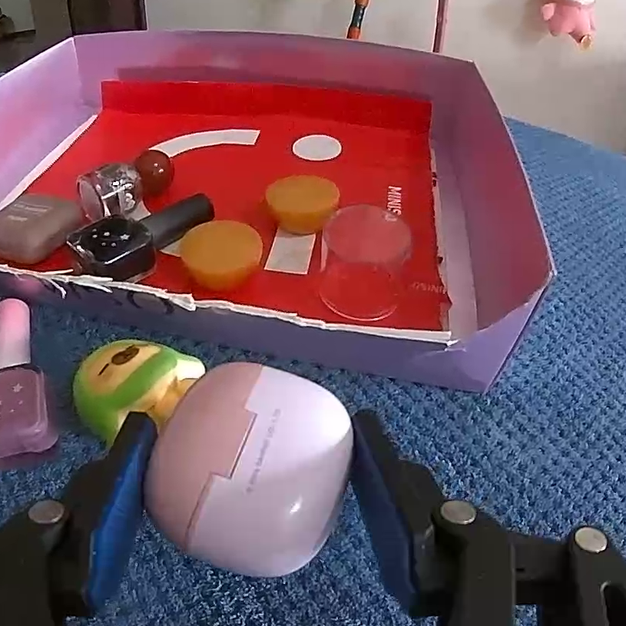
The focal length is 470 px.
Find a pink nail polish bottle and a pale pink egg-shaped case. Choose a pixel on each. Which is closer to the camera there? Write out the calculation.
Pink nail polish bottle: at (11, 400), depth ≈ 15.5 cm
Pale pink egg-shaped case: at (249, 477), depth ≈ 9.6 cm
Compare the depths: 9.6 < 15.5
Answer: pale pink egg-shaped case
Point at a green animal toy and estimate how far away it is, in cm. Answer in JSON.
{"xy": [134, 385], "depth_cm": 14.4}
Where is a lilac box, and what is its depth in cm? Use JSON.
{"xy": [502, 170], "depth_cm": 18.6}
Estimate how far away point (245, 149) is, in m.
0.305
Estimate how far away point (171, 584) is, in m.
0.129
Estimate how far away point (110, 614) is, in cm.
12.1
